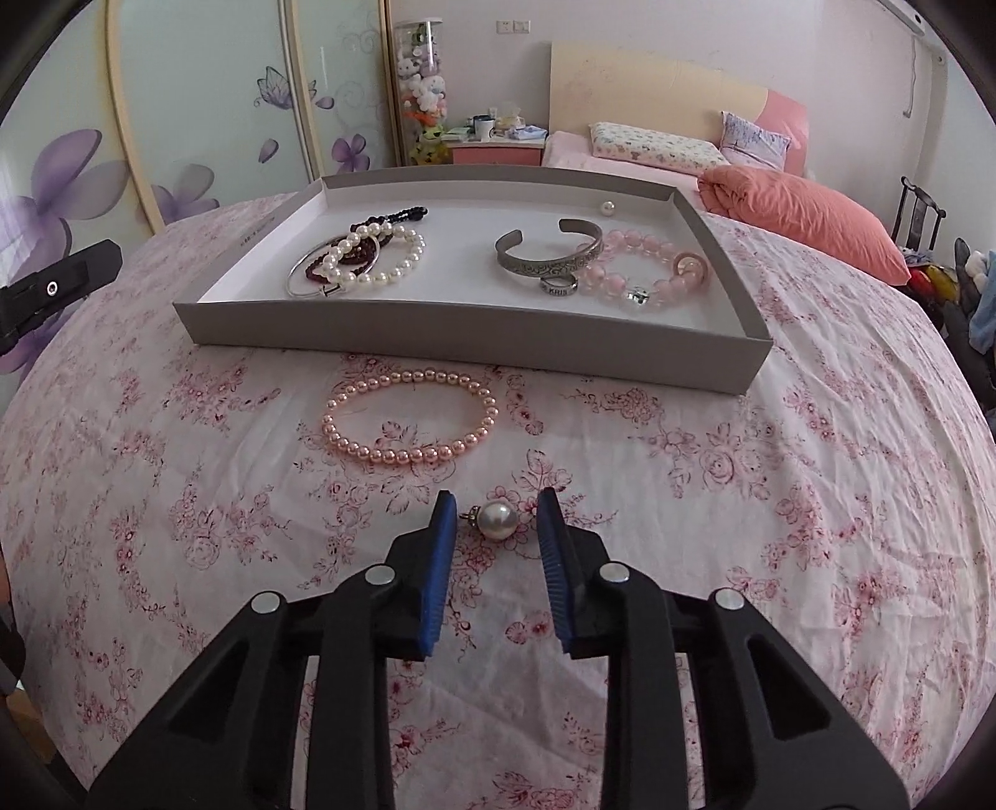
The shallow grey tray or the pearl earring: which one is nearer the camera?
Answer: the pearl earring
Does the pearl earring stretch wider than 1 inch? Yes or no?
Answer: no
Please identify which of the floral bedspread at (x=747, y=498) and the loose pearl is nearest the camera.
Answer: the floral bedspread
